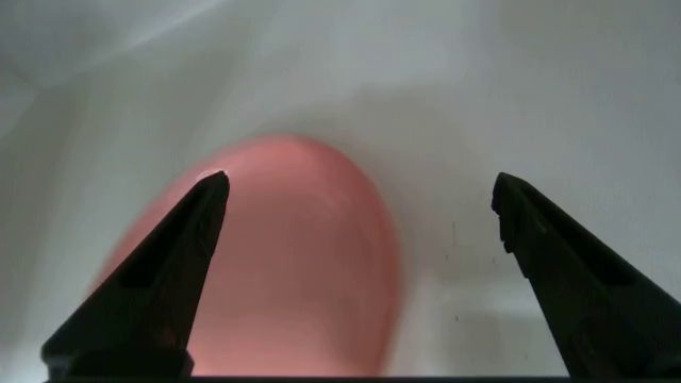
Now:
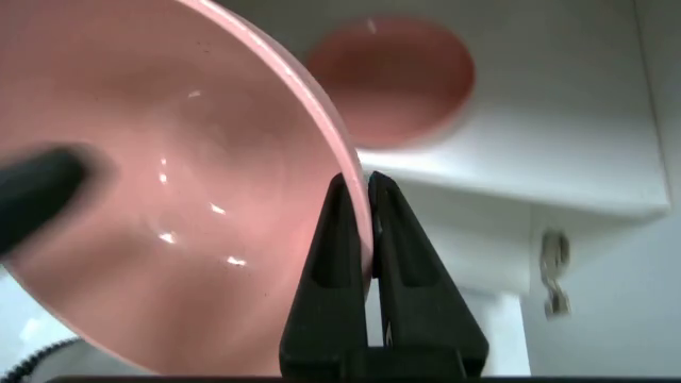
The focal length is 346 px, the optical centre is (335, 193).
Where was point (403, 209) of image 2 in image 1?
on the gripper
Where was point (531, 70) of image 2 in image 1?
[540, 159]
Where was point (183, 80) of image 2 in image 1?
out of view
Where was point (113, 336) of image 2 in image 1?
out of view
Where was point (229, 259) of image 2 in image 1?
out of view
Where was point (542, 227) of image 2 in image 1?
out of view
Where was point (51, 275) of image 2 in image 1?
out of view
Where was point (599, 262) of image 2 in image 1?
out of view
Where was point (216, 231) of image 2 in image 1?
out of view
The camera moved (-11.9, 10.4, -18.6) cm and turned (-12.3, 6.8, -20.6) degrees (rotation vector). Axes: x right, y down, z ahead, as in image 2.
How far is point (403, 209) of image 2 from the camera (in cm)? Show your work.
In image 1: it moves with the camera, so can't triangulate
Depth ≈ 9.9 cm
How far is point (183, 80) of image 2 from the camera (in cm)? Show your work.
In image 1: out of view, so can't triangulate
Depth ≈ 14.2 cm
